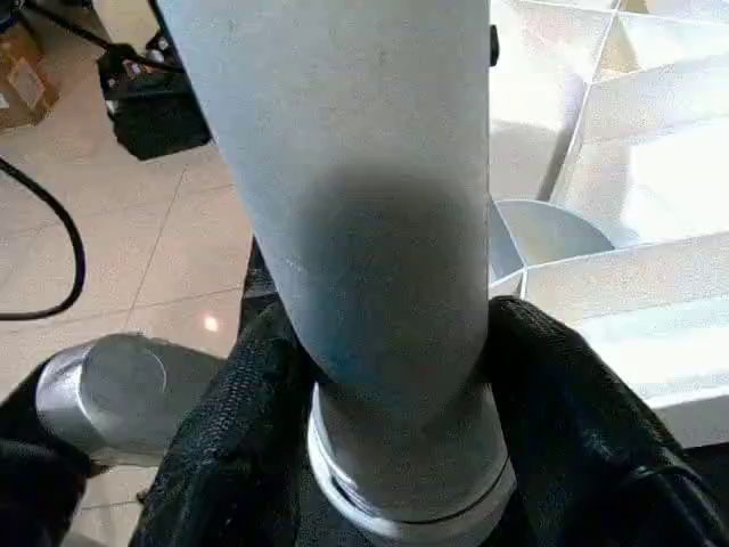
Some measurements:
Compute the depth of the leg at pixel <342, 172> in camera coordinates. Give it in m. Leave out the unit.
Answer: 0.058
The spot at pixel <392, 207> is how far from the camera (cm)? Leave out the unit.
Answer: 6.1
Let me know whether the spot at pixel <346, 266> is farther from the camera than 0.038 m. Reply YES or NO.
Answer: YES.
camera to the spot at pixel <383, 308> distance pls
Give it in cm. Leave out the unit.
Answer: 7.1
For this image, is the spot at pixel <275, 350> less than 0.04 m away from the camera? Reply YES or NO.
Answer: NO.
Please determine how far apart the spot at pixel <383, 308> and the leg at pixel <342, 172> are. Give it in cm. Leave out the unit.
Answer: 2.3
